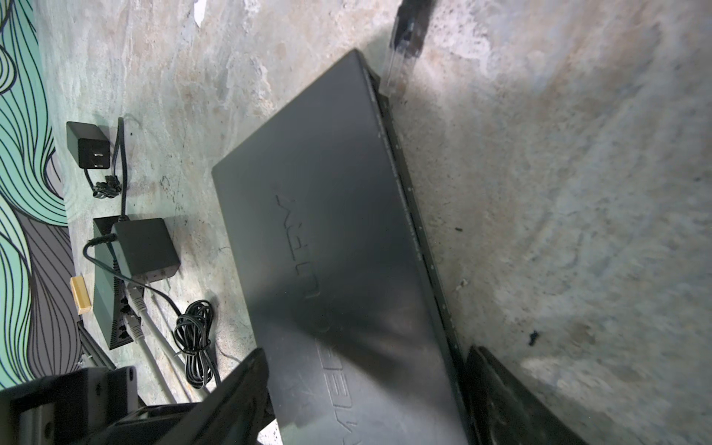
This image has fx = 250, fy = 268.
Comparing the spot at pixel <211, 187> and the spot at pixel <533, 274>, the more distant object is the spot at pixel <211, 187>.
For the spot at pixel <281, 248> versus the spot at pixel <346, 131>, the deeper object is the spot at pixel <281, 248>.
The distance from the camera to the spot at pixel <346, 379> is 9.6 cm.
